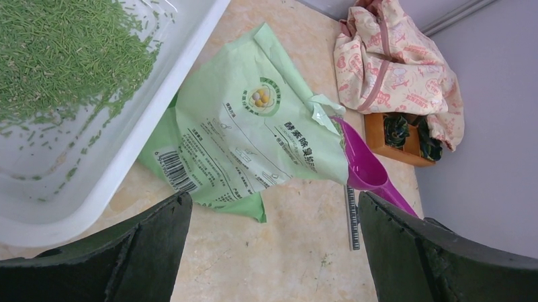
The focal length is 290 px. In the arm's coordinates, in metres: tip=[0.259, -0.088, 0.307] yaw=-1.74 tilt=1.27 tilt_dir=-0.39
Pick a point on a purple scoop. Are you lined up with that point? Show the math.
Purple scoop: pixel (369, 178)
Spot straight below the gripper: (146, 236)
Error right in the picture ≈ 0.234 m
Error up in the picture ≈ 0.075 m
Picture right, in the arm's axes = (cos(yaw), sin(yaw)) = (cos(-1.74), sin(-1.74)) = (-0.168, -0.986)
Picture up, in the arm's axes = (-sin(yaw), cos(yaw)) = (0.986, -0.168)
Move = error right × picture right + error up × picture up = 0.234 × (-0.168, -0.986) + 0.075 × (0.986, -0.168) = (0.035, -0.243) m
Target = tip + move = (0.259, -0.088) + (0.035, -0.243) = (0.294, -0.331) m
Distance to move = √(0.035² + (-0.243)²) = 0.246 m
Lined up (within 0.02 m)? 0.246 ≥ 0.02, so no
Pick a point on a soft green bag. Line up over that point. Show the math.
Soft green bag: pixel (244, 135)
Spot straight below the gripper: (146, 236)
Error right in the picture ≈ 0.063 m
Error up in the picture ≈ 0.107 m
Picture right, in the arm's axes = (cos(yaw), sin(yaw)) = (cos(-1.74), sin(-1.74)) = (-0.168, -0.986)
Picture up, in the arm's axes = (-sin(yaw), cos(yaw)) = (0.986, -0.168)
Move = error right × picture right + error up × picture up = 0.063 × (-0.168, -0.986) + 0.107 × (0.986, -0.168) = (0.095, -0.080) m
Target = tip + move = (0.259, -0.088) + (0.095, -0.080) = (0.354, -0.168) m
Distance to move = √(0.095² + (-0.080)²) = 0.124 m
Lined up before moving (within 0.02 m)? 0.124 ≥ 0.02, so no
